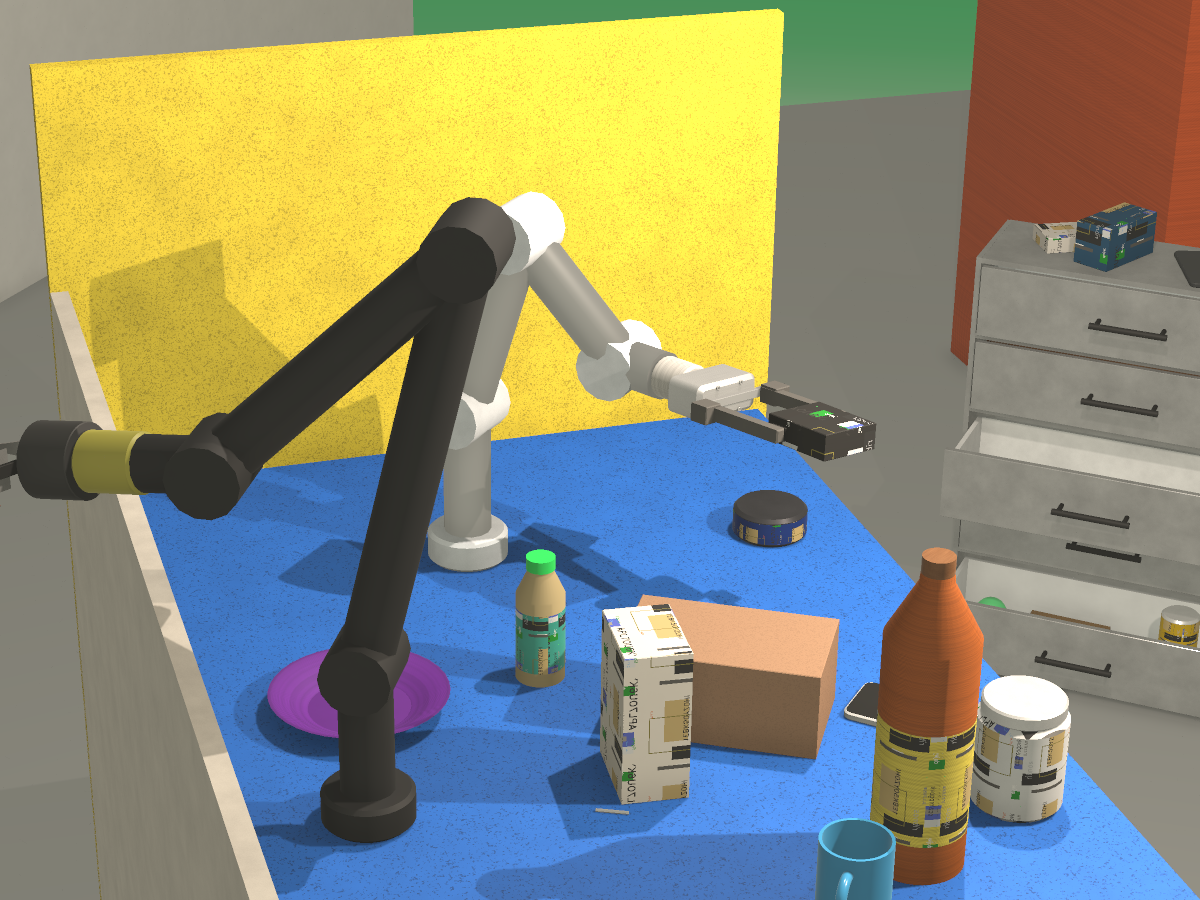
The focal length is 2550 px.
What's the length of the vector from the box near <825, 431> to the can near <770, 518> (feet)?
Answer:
~1.2 feet.
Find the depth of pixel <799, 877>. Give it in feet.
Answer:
~7.5 feet.
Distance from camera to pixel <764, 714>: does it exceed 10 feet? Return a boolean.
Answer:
False
